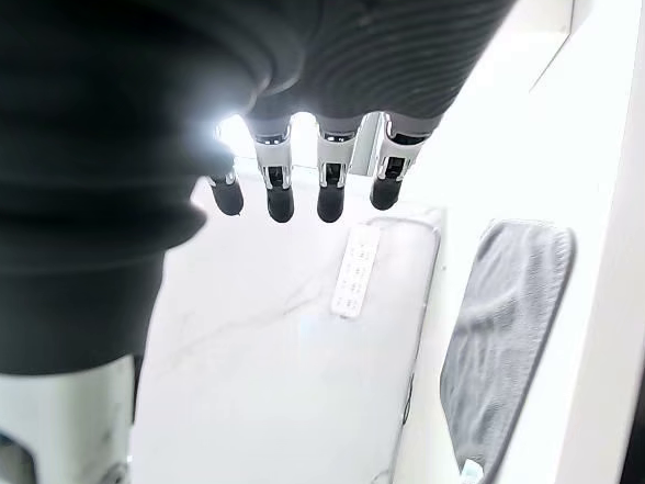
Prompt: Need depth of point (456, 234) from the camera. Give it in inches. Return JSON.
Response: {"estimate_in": 26.2}

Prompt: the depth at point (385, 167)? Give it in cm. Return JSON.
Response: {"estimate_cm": 15.3}

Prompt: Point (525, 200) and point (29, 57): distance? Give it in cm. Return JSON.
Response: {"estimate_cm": 44.1}

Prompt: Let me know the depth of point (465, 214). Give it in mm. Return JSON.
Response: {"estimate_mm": 643}

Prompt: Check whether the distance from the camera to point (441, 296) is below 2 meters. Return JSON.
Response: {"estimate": true}

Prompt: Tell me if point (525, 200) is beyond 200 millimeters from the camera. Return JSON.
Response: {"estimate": true}

